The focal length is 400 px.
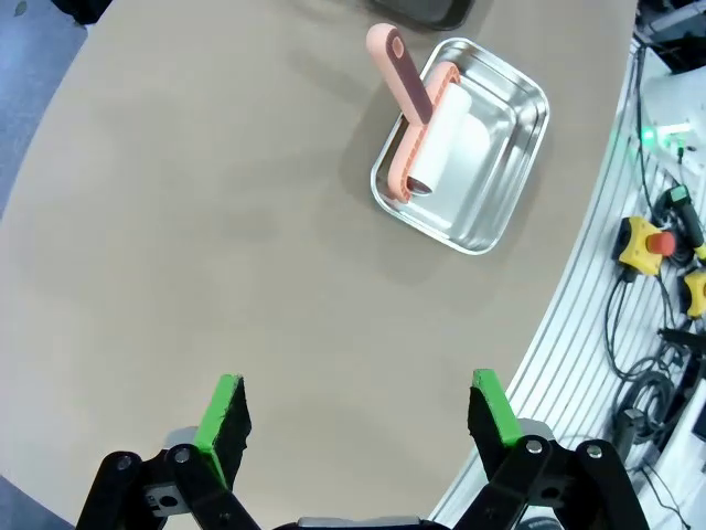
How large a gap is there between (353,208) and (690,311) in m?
0.705

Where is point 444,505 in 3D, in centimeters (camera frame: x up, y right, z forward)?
(-37.8, 14.9, 56.2)

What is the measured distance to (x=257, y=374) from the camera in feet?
1.216

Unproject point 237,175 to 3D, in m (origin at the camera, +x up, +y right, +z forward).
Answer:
(0.089, -0.106, 0.355)

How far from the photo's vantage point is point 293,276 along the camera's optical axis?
369mm

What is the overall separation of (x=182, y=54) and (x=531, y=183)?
15.23 inches

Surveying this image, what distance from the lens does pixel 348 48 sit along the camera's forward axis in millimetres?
359

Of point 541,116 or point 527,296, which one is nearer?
point 541,116

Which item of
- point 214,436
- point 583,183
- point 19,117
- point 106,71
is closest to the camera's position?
point 214,436

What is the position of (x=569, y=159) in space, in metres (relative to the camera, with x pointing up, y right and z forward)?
(0.127, 0.249, 0.399)

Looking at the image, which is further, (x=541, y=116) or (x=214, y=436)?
(x=541, y=116)

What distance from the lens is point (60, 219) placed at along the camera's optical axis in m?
0.332

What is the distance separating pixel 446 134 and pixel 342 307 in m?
0.186

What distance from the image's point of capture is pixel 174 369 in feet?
1.179

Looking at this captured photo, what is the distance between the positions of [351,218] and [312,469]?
26.1 centimetres

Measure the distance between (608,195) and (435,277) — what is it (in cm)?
41.8

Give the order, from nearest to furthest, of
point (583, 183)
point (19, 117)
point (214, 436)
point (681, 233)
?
point (214, 436) → point (583, 183) → point (681, 233) → point (19, 117)

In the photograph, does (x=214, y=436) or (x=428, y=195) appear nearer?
(x=214, y=436)

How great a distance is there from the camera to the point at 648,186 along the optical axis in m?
0.585

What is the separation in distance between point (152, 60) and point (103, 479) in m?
0.393

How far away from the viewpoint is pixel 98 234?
1.115 ft

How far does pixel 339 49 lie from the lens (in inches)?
14.10

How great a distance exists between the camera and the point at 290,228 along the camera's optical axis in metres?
0.365
